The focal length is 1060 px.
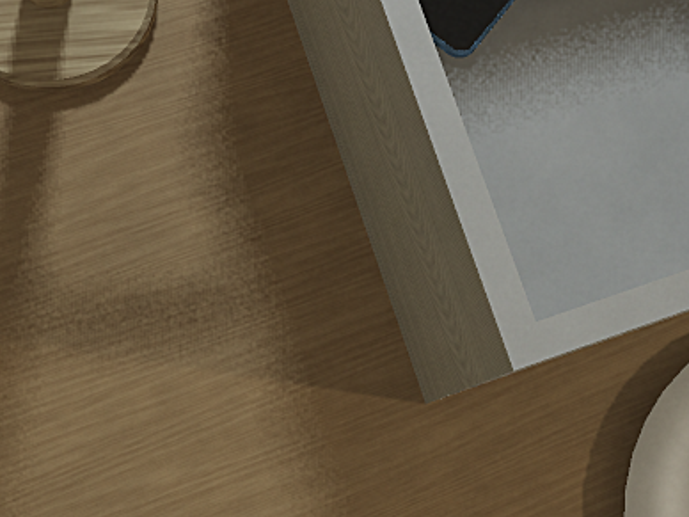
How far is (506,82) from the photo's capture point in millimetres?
618

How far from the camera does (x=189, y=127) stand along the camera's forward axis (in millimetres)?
603

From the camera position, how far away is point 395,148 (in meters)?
0.448

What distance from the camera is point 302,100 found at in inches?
24.03

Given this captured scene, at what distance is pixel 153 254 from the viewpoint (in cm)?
58.8

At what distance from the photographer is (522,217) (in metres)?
0.603

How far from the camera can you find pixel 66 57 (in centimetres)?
59.1

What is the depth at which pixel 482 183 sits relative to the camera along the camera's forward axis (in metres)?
0.379

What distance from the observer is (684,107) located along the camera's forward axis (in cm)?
62.2
